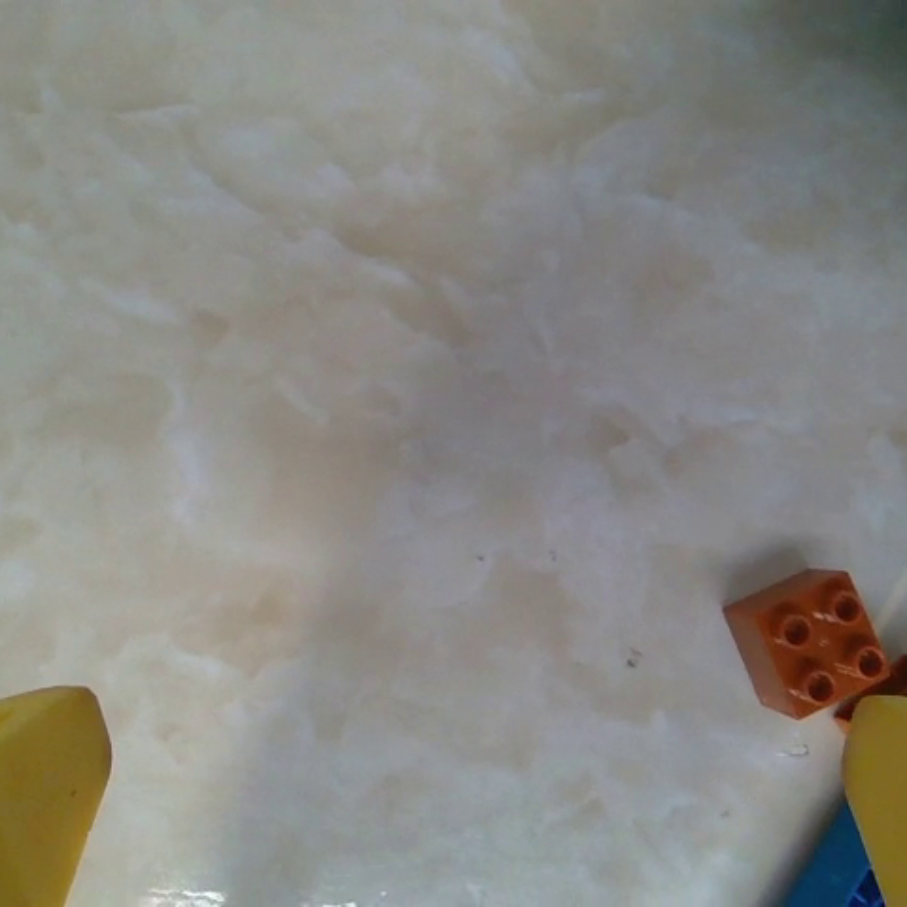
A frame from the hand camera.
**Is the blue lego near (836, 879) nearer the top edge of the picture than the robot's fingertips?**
no

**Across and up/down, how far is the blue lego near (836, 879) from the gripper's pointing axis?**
right by 0.100 m / down by 0.122 m

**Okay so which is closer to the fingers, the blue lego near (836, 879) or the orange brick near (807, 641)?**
orange brick

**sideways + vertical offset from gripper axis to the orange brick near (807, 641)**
right by 0.090 m / down by 0.059 m

